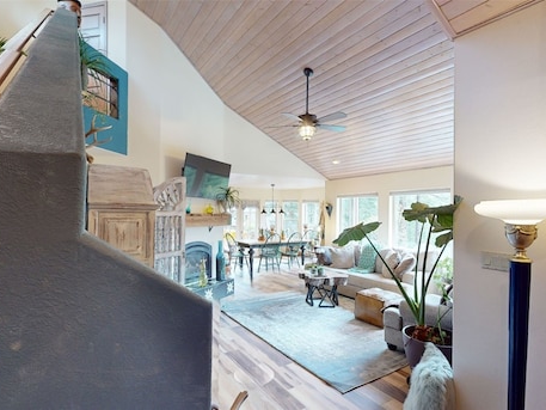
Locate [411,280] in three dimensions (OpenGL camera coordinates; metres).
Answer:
(2.39, -1.29, -5.08)

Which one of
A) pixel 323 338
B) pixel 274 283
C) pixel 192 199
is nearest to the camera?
pixel 323 338

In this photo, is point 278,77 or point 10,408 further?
point 278,77

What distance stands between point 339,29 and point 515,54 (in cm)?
217

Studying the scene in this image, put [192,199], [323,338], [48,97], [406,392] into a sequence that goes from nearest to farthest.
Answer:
1. [48,97]
2. [406,392]
3. [323,338]
4. [192,199]

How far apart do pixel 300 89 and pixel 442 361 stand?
4.03m

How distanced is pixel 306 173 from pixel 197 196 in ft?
9.98

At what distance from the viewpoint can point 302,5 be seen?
338 centimetres

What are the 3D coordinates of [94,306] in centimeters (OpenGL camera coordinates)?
(-26, -15, -46)

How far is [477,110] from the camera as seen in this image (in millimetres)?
1941

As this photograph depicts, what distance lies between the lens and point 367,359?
328 centimetres

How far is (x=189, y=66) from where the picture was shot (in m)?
5.45

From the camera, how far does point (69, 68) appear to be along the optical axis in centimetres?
69

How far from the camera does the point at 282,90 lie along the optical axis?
16.2 ft

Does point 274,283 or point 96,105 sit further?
point 274,283

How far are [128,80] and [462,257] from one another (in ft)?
15.6

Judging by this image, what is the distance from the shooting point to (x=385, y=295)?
168 inches

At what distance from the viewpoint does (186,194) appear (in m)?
5.27

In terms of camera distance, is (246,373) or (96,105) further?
(96,105)

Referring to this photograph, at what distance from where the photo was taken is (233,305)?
5.15 m

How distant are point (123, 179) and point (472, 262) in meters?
2.43

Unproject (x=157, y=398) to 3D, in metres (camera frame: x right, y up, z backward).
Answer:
(-0.19, -0.31, -0.50)

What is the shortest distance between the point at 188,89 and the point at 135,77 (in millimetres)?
977
